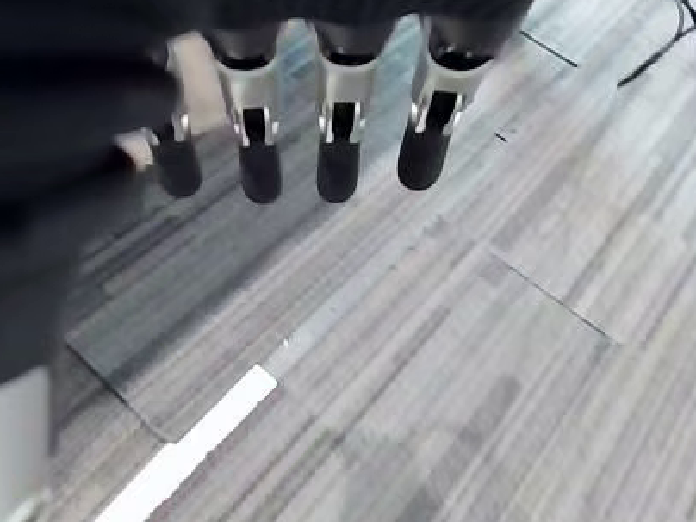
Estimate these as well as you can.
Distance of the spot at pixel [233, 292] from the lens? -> About 646 mm
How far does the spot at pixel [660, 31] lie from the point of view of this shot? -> About 1017 mm
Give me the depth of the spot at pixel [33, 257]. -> About 67 mm
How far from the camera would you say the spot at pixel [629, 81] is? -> About 936 mm
